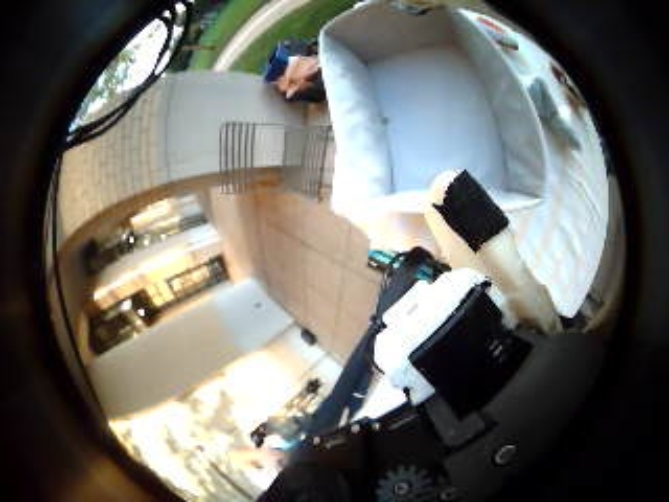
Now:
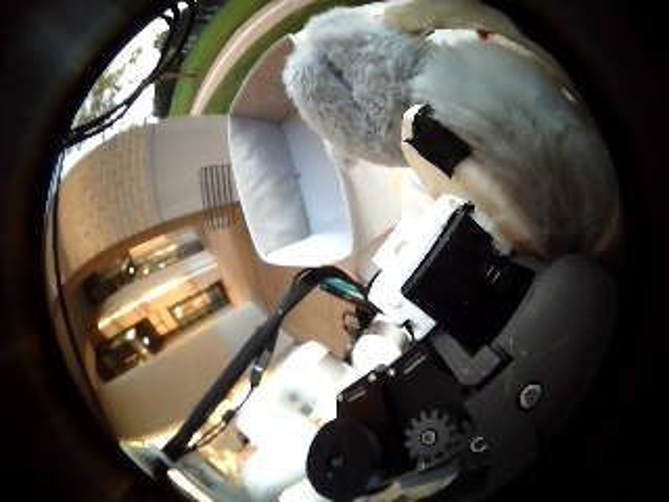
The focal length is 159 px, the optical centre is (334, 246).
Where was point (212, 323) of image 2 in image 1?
[210, 297]
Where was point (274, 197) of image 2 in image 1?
[368, 132]
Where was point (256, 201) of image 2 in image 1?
[350, 129]
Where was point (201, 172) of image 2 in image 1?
[222, 129]
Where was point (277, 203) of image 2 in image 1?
[370, 141]
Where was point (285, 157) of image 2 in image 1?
[373, 98]
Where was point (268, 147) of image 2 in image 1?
[360, 79]
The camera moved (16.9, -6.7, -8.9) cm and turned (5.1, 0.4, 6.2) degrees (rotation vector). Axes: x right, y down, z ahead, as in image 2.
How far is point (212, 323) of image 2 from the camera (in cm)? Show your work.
Match in image 1: (210, 297)
Lens distortion: too large to triangulate
Estimated depth ≈ 340.8 cm
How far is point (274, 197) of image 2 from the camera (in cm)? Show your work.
Match in image 1: (368, 132)
Lens distortion: too large to triangulate
Estimated depth ≈ 33.6 cm
